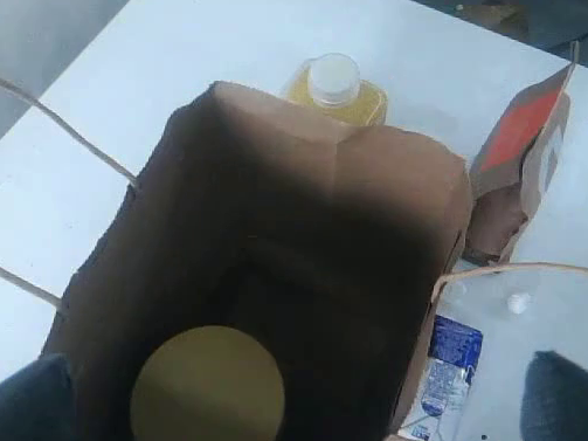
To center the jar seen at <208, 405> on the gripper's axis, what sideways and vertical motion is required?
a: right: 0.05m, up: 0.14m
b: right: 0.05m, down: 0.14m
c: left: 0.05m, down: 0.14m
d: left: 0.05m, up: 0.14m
c
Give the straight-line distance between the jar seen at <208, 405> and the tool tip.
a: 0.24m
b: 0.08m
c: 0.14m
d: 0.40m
a
